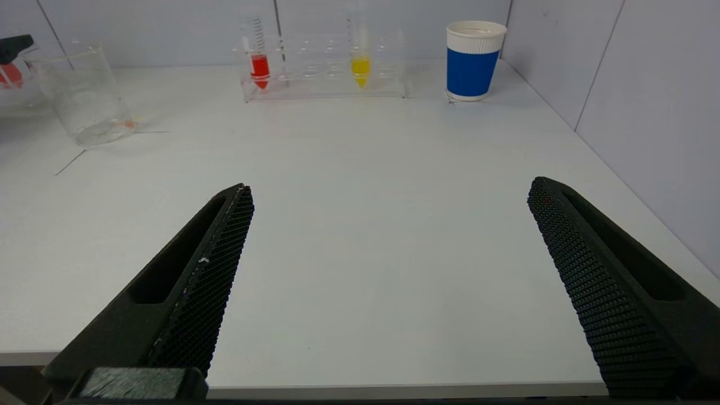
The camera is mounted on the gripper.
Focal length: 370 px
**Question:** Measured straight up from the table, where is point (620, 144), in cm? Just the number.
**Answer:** 2.7

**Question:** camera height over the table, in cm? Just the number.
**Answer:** 21.3

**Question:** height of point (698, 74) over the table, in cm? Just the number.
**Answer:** 11.2

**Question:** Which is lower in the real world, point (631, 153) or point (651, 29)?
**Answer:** point (631, 153)

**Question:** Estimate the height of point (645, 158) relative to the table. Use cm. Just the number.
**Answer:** 3.2

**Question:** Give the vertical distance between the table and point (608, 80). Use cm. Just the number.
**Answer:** 7.2

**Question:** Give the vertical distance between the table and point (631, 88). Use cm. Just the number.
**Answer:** 7.7

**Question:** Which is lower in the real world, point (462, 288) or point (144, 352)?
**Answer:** point (462, 288)

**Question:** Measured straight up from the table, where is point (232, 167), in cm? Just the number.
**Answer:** 0.0

